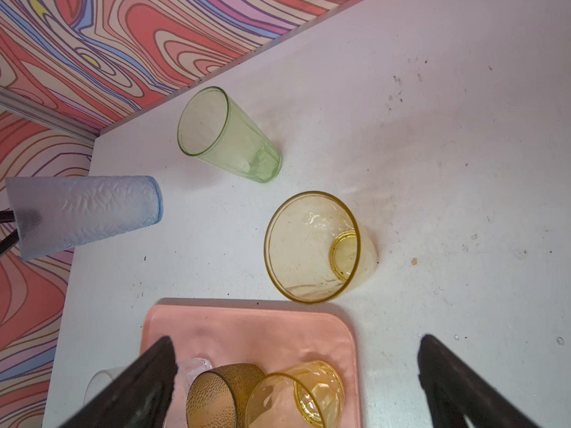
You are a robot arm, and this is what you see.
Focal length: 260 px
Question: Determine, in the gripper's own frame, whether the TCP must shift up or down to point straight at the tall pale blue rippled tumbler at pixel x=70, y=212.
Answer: Down

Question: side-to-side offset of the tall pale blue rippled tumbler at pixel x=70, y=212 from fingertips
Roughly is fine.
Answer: 24 centimetres left

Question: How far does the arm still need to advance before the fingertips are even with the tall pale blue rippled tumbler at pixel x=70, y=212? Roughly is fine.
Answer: Approximately 19 centimetres

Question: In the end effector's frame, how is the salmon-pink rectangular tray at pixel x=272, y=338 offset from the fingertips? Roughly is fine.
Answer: 2 centimetres left, then 22 centimetres down, then 17 centimetres forward

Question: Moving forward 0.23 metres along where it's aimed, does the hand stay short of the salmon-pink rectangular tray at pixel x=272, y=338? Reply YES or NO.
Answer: NO

